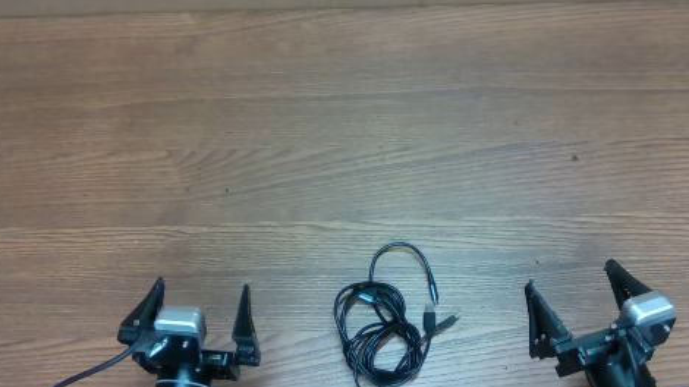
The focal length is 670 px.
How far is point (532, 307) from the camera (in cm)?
73.1
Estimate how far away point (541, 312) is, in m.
0.70
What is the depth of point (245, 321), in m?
0.71
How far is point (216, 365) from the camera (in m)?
0.69
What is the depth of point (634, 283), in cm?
71.9
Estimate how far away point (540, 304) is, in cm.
71.0
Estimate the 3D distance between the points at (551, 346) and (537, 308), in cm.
5.1
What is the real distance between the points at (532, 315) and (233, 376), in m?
0.33
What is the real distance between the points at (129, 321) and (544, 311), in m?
0.44
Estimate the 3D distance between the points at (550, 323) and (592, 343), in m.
0.05
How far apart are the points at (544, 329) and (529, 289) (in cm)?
5.4
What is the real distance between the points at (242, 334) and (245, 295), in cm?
5.8
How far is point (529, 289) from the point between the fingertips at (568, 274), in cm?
5.2
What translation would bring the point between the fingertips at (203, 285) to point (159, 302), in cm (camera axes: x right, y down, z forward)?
-5.0, 2.0, -0.2
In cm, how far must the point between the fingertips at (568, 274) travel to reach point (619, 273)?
5.4
